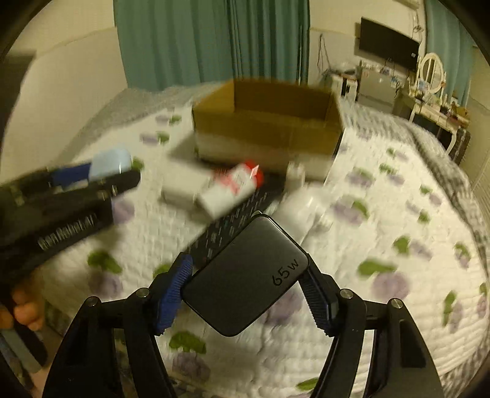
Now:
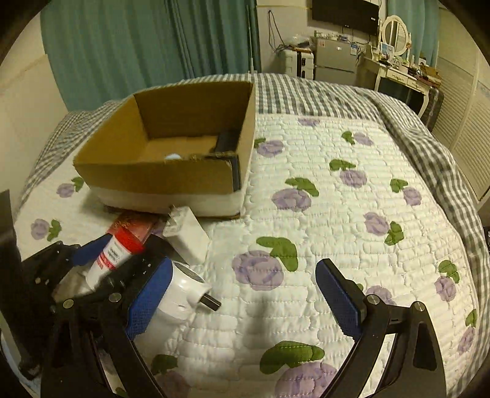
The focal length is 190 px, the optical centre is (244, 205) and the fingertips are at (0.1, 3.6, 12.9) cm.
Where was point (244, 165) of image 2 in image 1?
[338, 143]
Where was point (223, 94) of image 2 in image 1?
[309, 97]
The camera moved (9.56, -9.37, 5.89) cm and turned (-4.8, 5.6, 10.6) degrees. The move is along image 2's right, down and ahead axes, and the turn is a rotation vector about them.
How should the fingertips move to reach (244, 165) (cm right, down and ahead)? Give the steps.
Same point in image 1: (338, 143)
Lens distortion: too large to triangulate
Depth by eye ≈ 18.8 cm
Right of the camera = (x - centre x) * depth / focal length = (244 - 244) * 18.8 / 190 = 0.0 cm
Down from the camera = (y - centre y) * depth / focal length = (165 - 205) * 18.8 / 190 = -4.0 cm
From the fingertips = (right, down, depth) - fingertips = (0.0, -4.0, 18.8) - (0.1, 3.6, 12.9) = (-0.1, -7.6, 5.9) cm
Would closing now pinch that exact spot? no
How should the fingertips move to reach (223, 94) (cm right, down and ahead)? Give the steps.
Same point in image 1: (309, 97)
Lens distortion: too large to triangulate
Depth by eye ≈ 26.7 cm
Right of the camera ≈ -3.5 cm
Down from the camera ≈ -18.1 cm
From the fingertips = (right, down, depth) - fingertips = (-3.5, -18.1, 26.7) - (0.1, 3.6, 12.9) = (-3.6, -21.7, 13.8) cm
Would closing now pinch that exact spot? no
